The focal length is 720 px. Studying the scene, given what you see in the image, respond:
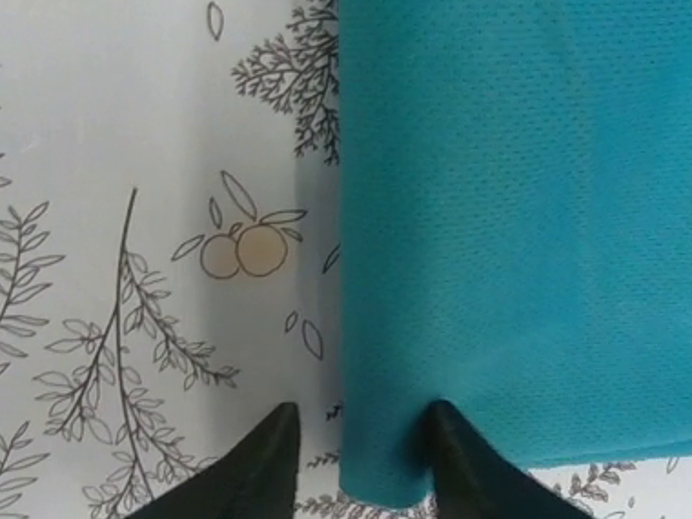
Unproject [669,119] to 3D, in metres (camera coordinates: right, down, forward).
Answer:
(0.063, -0.027, 0.139)

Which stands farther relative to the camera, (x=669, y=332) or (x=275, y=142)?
(x=669, y=332)

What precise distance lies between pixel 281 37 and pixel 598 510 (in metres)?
0.138

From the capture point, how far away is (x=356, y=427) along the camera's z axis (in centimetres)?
14.7

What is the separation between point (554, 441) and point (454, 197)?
0.207 feet

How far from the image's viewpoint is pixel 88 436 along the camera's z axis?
0.469ft

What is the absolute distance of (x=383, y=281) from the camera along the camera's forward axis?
0.447 ft

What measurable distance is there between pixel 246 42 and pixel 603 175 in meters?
0.071

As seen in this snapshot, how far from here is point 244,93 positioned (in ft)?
0.419

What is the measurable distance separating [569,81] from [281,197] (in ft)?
0.185

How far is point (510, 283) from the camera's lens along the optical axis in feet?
0.463

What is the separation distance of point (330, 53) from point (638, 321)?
8.5 cm

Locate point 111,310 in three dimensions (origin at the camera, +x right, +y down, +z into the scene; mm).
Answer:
(-44, 10, 136)

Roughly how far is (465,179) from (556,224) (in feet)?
0.073

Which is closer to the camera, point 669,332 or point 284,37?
point 284,37

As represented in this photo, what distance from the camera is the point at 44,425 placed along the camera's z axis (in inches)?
5.53

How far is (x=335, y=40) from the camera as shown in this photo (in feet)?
0.420

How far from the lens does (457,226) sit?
0.135 metres

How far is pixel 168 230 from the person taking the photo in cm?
13.3

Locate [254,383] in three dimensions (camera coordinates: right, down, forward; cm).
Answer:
(-1.9, 2.6, 14.6)
